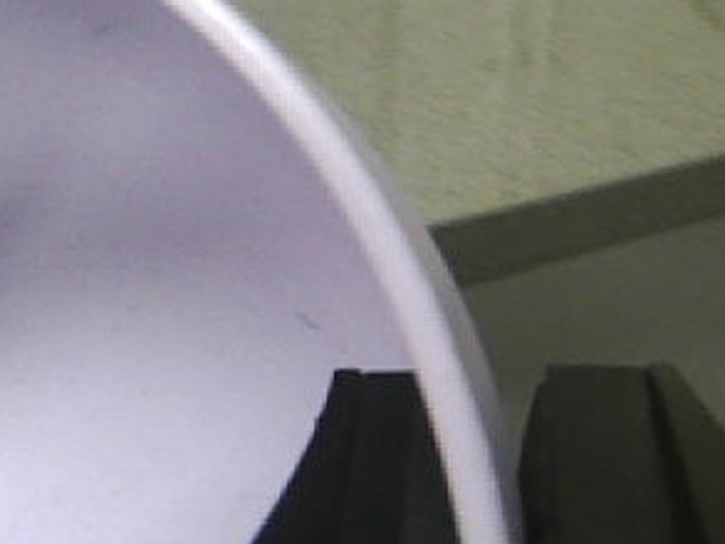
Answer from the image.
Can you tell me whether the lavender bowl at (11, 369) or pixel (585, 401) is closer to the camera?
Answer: Going with pixel (585, 401).
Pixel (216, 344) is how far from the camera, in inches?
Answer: Roughly 6.1 inches.
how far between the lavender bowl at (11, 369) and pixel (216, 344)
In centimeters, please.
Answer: Roughly 3.0 centimeters in a straight line.
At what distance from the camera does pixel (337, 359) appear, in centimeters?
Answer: Depth: 14.5 centimeters.
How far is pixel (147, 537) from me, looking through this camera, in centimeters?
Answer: The camera is 16.2 centimeters from pixel (147, 537).
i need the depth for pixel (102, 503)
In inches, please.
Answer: The camera is 6.5 inches from pixel (102, 503).
